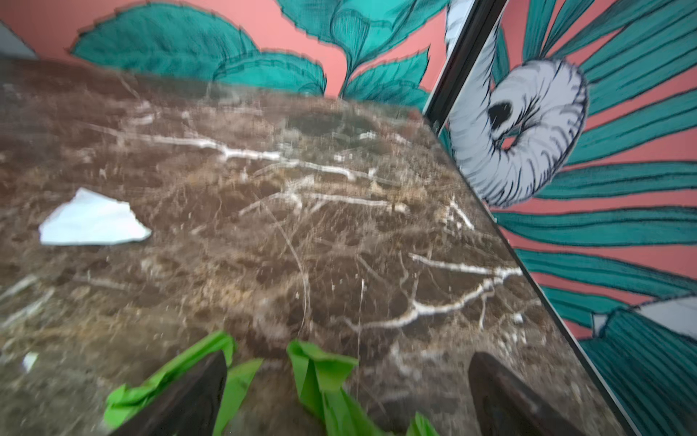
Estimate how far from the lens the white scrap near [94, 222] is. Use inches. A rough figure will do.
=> 7 inches.
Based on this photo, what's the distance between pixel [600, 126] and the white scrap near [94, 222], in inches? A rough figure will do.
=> 17 inches.
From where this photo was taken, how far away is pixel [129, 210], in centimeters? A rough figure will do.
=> 18 centimeters.
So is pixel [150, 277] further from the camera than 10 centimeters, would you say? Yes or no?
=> Yes.
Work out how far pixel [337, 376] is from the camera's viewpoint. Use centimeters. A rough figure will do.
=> 13 centimeters.
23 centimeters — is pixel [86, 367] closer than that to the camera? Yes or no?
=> Yes.
